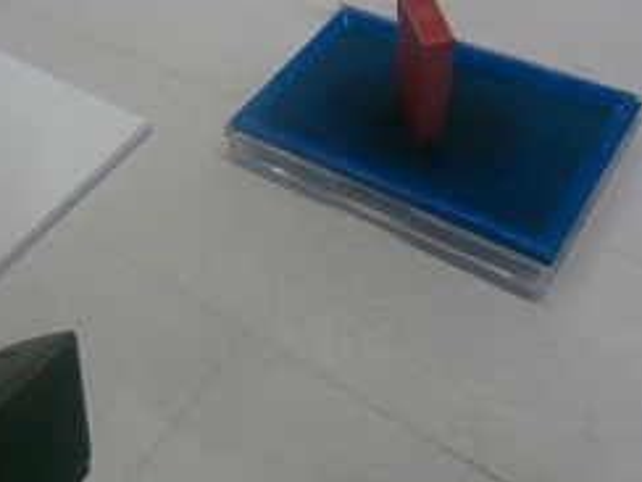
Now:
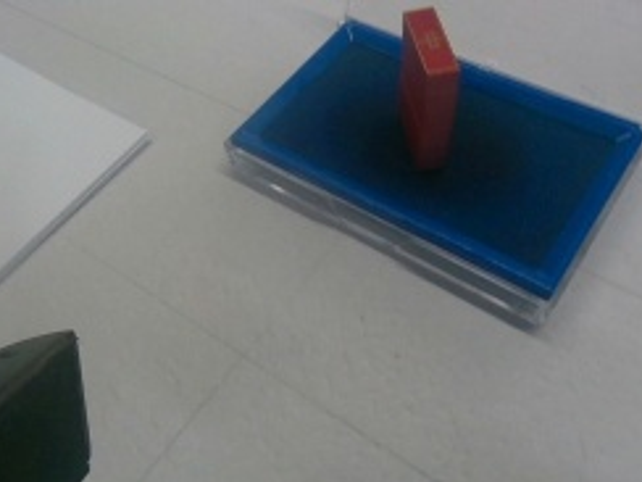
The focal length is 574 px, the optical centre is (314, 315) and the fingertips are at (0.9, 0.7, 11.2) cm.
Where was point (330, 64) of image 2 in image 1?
[326, 49]
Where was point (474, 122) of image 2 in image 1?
[470, 100]
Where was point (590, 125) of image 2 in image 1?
[586, 98]
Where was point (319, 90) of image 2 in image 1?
[317, 74]
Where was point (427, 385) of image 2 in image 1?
[432, 355]
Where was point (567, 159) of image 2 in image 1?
[563, 131]
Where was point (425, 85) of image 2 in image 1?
[421, 58]
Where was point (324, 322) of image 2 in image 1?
[328, 297]
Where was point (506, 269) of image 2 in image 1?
[509, 238]
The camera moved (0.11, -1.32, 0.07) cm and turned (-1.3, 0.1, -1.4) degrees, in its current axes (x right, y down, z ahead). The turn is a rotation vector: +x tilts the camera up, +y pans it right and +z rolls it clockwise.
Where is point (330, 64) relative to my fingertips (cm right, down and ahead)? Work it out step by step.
Match in image 1: (326, 49)
Lens distortion: small
Corrected for the turn = (326, 49) rotated by (1.3, -0.1, 1.4) degrees = (332, 33)
Shift in y = 33 - 64 = -31 px
Pixels from centre = 33 - 315 = -282 px
Depth = (focal length * move down - pixels from centre * move ahead) / shift = (574 * (-1.32) - (-282) * 0.07) / (-31) = (-757.68 - (-19.74)) / (-31) = -737.94 / (-31) = 23.8 cm
Right of the camera = (x - centre x) * depth / focal length = (330 - 314) * 23.8 / 574 = 0.7 cm
Down from the camera = (y - centre y) * depth / focal length = (64 - 315) * 23.8 / 574 = -10.4 cm
From the fingertips = (right, down, depth) - fingertips = (0.7, -10.4, 23.8) - (0.9, 0.7, 11.2) = (-0.2, -11.1, 12.6) cm
Between the fingers? no
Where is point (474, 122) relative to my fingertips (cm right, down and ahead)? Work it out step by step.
Match in image 1: (470, 100)
Lens distortion: small
Corrected for the turn = (470, 100) rotated by (1.3, -0.1, 1.4) degrees = (476, 89)
Shift in y = 89 - 122 = -33 px
Pixels from centre = 89 - 315 = -226 px
Depth = (focal length * move down - pixels from centre * move ahead) / shift = (574 * (-1.32) - (-226) * 0.07) / (-33) = (-757.68 - (-15.82)) / (-33) = -741.86 / (-33) = 22.5 cm
Right of the camera = (x - centre x) * depth / focal length = (474 - 314) * 22.5 / 574 = 6.3 cm
Down from the camera = (y - centre y) * depth / focal length = (122 - 315) * 22.5 / 574 = -7.6 cm
From the fingertips = (right, down, depth) - fingertips = (6.3, -7.6, 22.5) - (0.9, 0.7, 11.2) = (5.4, -8.3, 11.3) cm
Between the fingers? no
